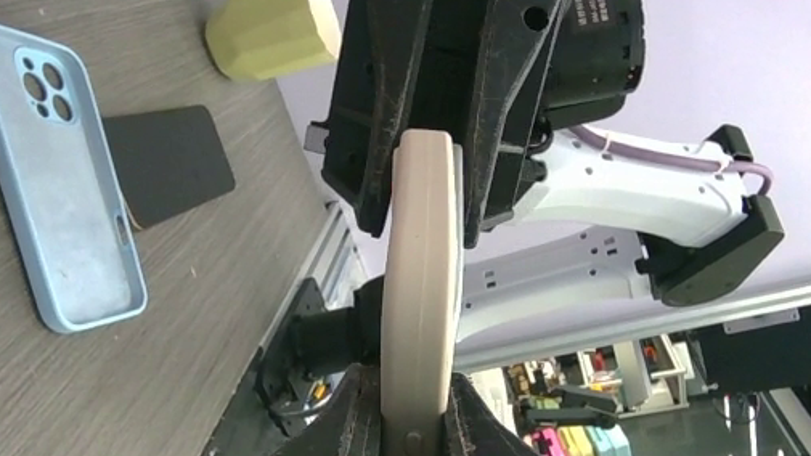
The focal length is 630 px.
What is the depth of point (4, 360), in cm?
30.0
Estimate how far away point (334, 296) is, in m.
0.782
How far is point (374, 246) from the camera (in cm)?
91.1
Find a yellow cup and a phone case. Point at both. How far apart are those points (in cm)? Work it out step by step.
Yellow cup: pixel (273, 31), depth ~ 56.4 cm
Phone case: pixel (31, 89), depth ~ 35.6 cm
Gap in the image plane ~ 15.1 cm
Depth gap = 56.4 - 35.6 = 20.8 cm
Straight-line distance = sqrt(gap in the image plane**2 + depth gap**2) = sqrt(15.1**2 + 20.8**2) = 25.7 cm
